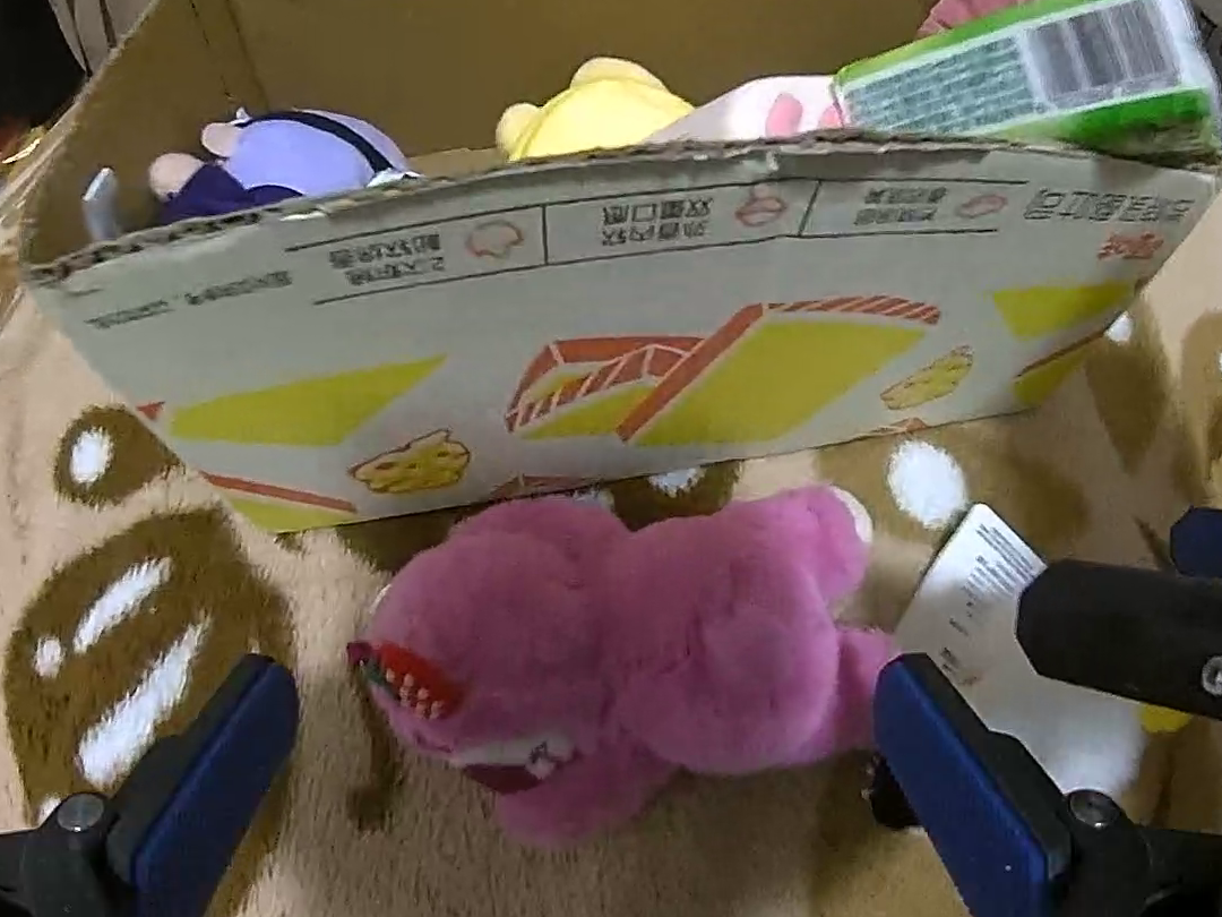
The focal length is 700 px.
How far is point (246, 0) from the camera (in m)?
0.158
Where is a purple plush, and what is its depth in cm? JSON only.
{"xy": [290, 159], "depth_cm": 14.1}
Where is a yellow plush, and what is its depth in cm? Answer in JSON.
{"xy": [596, 106], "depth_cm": 16.6}
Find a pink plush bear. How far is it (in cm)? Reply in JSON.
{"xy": [642, 662], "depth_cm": 12.2}
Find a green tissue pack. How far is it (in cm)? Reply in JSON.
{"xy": [1037, 74], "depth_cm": 8.7}
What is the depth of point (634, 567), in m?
0.135
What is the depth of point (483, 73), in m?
0.207
